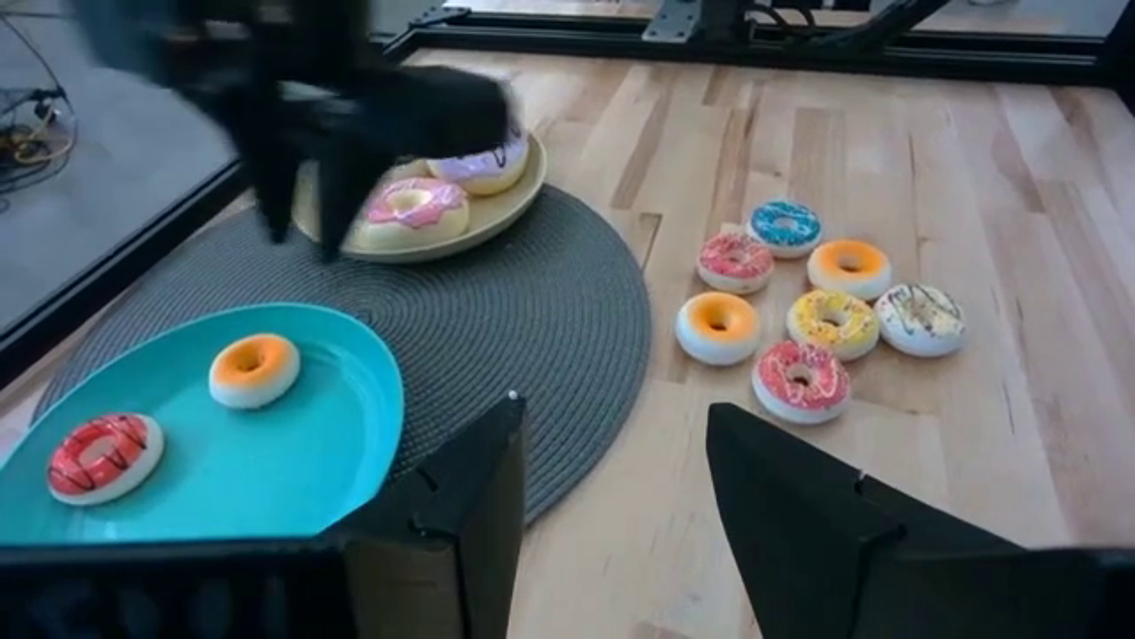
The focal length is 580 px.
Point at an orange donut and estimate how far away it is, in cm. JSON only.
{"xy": [254, 370], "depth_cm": 31.9}
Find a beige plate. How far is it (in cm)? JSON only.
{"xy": [465, 224], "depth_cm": 40.2}
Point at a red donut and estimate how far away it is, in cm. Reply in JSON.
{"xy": [107, 451], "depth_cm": 28.6}
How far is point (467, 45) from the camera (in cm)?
69.0
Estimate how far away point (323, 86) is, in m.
0.239
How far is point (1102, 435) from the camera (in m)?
0.283
